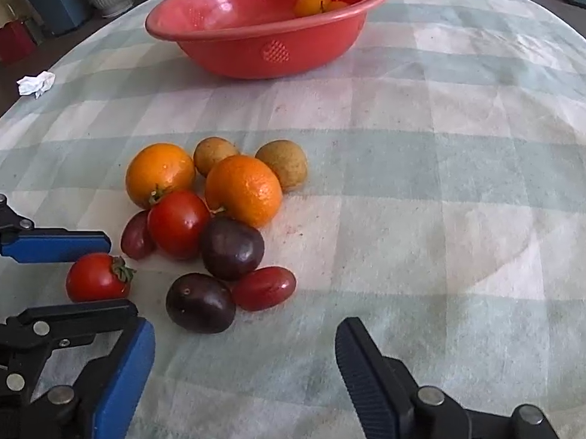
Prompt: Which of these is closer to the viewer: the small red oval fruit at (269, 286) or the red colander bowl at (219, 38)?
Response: The small red oval fruit

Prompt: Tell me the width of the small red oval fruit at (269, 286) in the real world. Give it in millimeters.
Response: About 17 mm

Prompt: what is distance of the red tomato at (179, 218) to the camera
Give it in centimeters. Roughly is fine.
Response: About 17 cm

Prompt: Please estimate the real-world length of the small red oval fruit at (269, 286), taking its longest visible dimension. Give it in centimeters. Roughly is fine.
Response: About 3 cm

